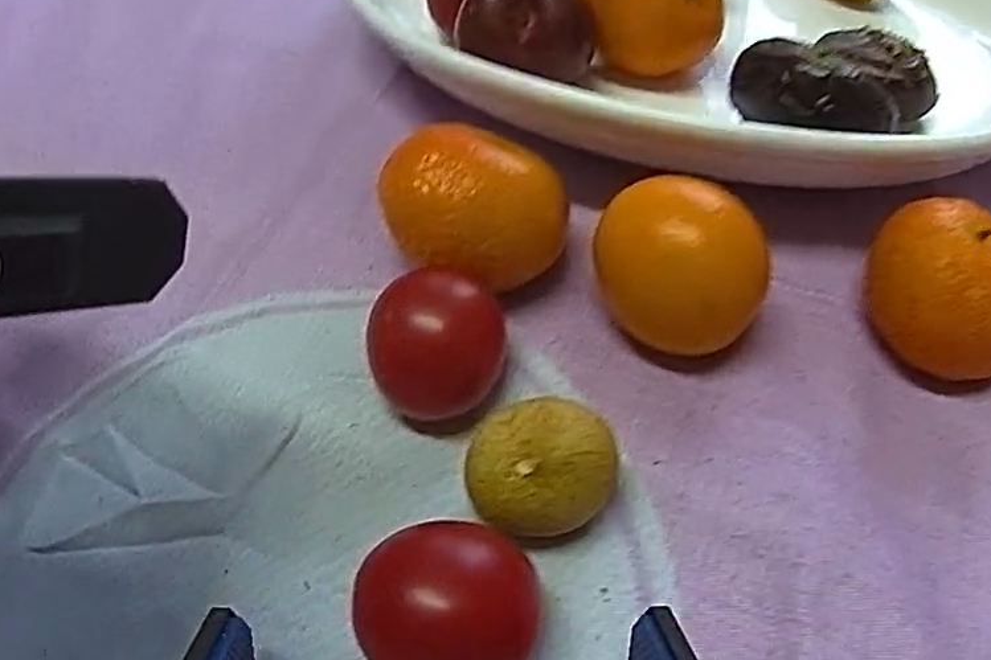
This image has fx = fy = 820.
Judging by the image, how wide do you think the yellowish fruit is?
[1] 1.4 centimeters
[2] 2.8 centimeters
[2]
How wide does the hand have to open to take the red tomato?
2.8 centimeters
Depth of the red tomato from the viewer?
[1] 15.5 centimeters
[2] 10.2 centimeters
[3] 6.7 centimeters
[1]
If I'm looking through this camera, how far away is the yellowish fruit?
[1] 8.7 centimeters
[2] 5.6 centimeters
[3] 13.7 centimeters
[4] 3.5 centimeters
[3]
Give the 3D distance separating the red tomato near (437, 341) and the yellowish fruit near (543, 467).
[1] 1.7 centimeters
[2] 7.0 centimeters
[3] 3.4 centimeters
[4] 0.8 centimeters
[3]
